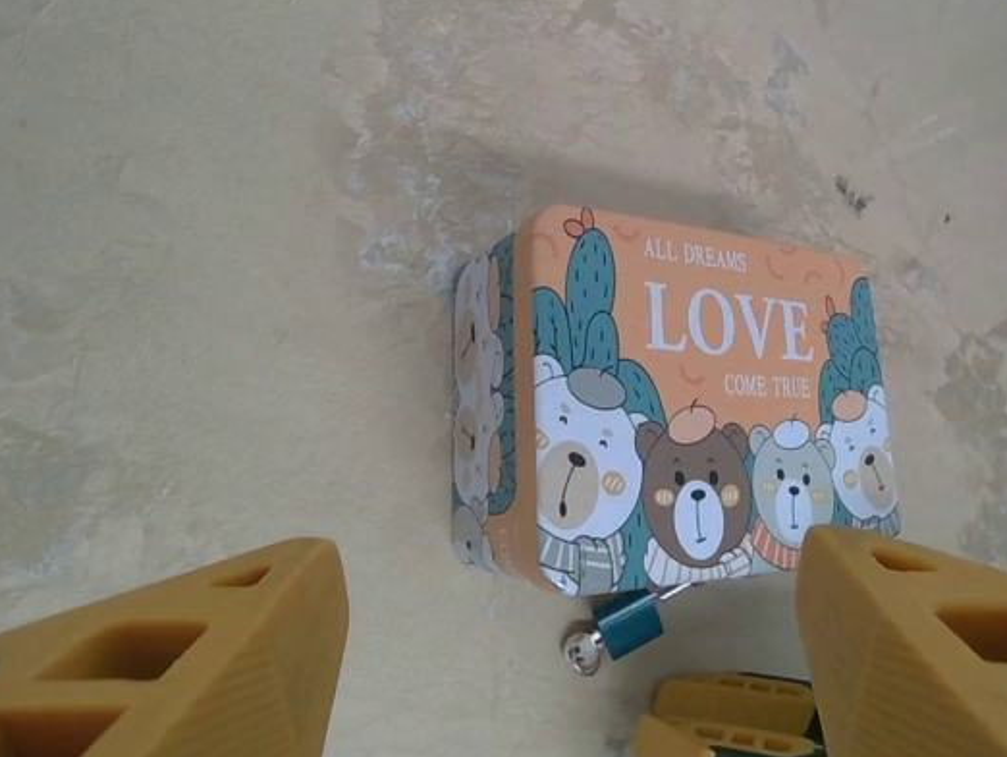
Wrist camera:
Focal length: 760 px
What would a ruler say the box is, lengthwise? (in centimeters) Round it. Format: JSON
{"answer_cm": 18}
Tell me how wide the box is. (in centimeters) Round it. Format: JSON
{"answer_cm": 13}
